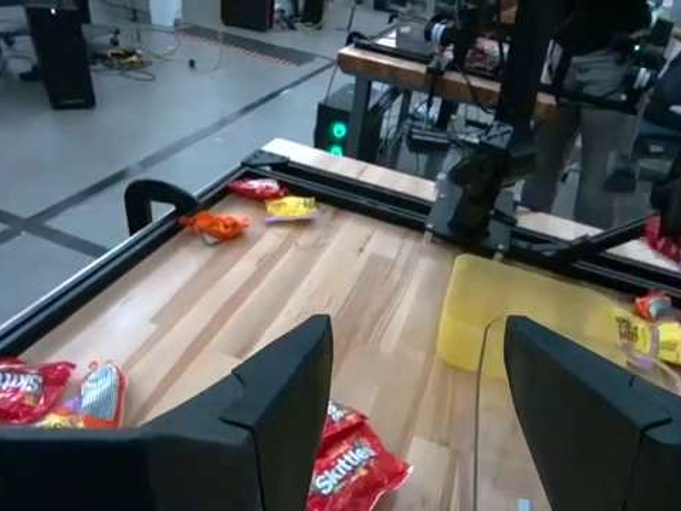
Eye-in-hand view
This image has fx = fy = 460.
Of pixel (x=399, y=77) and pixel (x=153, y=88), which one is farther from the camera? Checking pixel (x=153, y=88) against pixel (x=399, y=77), the farther from the camera turns out to be pixel (x=153, y=88).
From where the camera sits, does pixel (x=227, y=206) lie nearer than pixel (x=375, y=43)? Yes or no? Yes.
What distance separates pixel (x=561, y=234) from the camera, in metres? In camera coordinates, pixel (x=561, y=234) has a depth of 0.74 metres.
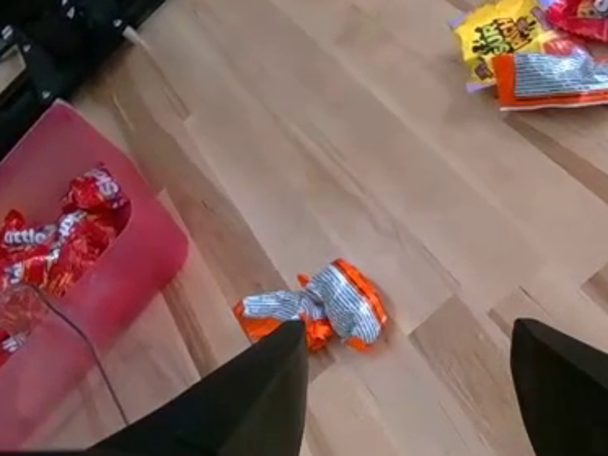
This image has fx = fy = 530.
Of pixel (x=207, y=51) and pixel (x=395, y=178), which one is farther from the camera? Checking pixel (x=395, y=178) against pixel (x=207, y=51), the farther from the camera turns out to be pixel (x=207, y=51).
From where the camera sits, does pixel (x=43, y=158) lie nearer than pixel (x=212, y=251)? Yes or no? No.
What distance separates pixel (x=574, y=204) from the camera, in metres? In camera coordinates, pixel (x=574, y=204) has a depth of 0.28 metres.
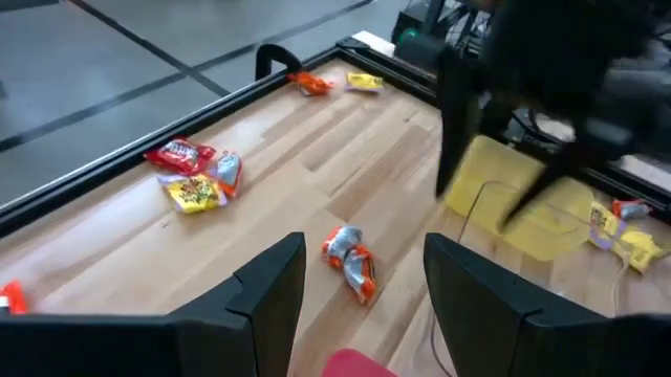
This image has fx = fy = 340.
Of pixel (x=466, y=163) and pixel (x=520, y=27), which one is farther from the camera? Checking pixel (x=520, y=27) against pixel (x=466, y=163), the farther from the camera turns out to be pixel (x=466, y=163).
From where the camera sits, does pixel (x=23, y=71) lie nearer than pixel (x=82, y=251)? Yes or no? No.
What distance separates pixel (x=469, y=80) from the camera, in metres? In camera coordinates, pixel (x=469, y=80) has a depth of 0.21 metres.
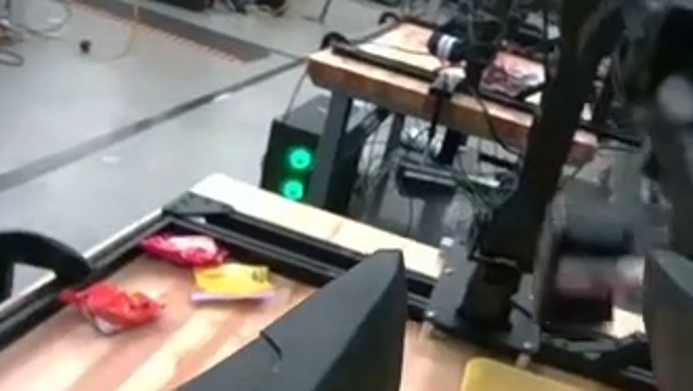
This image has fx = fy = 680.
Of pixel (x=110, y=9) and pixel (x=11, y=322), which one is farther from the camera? Checking pixel (x=11, y=322) against pixel (x=110, y=9), the farther from the camera turns out to be pixel (x=110, y=9).
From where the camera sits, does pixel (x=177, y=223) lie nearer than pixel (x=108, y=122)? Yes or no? Yes.
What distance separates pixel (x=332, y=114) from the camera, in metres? In camera coordinates, pixel (x=332, y=114) has a depth of 1.91 metres.
